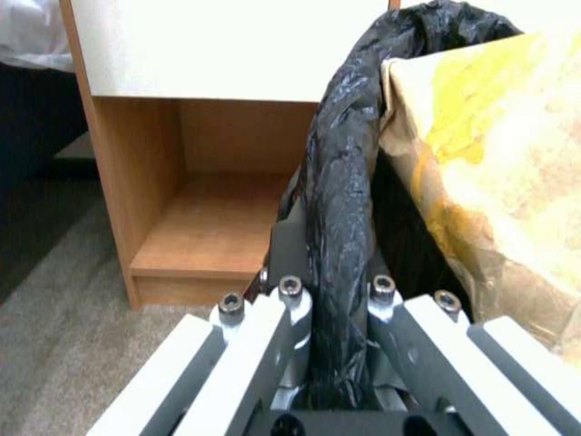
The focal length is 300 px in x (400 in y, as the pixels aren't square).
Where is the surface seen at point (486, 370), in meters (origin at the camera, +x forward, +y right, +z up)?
(0.061, 0.041, -0.024)

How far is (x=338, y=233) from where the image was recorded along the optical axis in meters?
0.09

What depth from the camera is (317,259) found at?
95 mm

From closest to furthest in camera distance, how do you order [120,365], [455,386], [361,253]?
[455,386], [361,253], [120,365]

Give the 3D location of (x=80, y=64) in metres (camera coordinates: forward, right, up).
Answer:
(0.358, -0.255, 0.140)

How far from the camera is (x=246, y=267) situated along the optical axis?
0.50m

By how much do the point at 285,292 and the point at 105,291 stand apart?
0.57 m

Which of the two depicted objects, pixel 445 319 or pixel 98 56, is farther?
pixel 98 56

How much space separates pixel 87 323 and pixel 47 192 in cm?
46.2

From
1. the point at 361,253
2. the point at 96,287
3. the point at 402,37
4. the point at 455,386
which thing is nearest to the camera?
the point at 455,386

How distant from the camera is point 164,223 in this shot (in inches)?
22.53

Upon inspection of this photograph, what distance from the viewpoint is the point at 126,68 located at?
0.35 metres

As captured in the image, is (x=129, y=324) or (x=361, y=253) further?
(x=129, y=324)

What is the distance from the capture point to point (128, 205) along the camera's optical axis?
47.4cm

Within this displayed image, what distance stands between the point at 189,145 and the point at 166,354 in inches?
27.09

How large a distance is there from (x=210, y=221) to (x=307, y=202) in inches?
19.49

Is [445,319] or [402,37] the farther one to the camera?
[402,37]

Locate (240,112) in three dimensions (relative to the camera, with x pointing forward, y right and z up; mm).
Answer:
(677, -112, 181)

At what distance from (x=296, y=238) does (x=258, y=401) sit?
51 mm

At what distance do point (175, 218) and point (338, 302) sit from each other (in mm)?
554

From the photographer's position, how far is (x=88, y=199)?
2.497 ft

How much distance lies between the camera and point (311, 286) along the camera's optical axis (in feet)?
0.31

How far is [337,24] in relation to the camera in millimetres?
318
